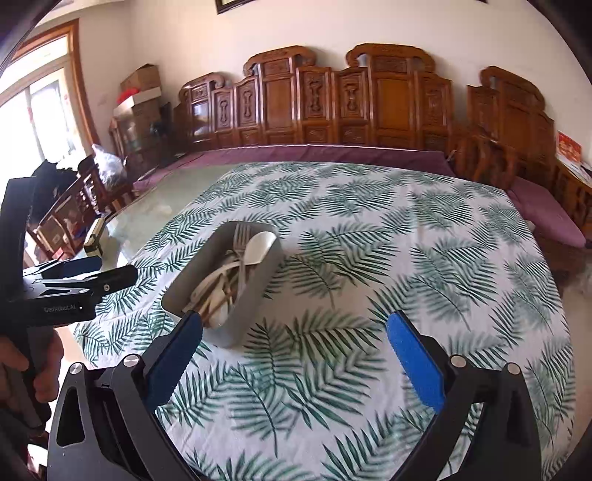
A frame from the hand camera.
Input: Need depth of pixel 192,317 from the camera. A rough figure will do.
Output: around 11 cm
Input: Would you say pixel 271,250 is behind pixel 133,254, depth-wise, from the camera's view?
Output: nope
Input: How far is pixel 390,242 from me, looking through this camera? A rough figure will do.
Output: around 39 cm
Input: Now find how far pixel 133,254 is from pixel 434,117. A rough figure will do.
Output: around 147 cm
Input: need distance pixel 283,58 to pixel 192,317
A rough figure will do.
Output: around 156 cm
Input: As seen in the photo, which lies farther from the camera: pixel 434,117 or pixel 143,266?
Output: pixel 434,117
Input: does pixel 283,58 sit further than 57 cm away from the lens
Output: yep
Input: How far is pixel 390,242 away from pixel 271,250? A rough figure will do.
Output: around 21 cm
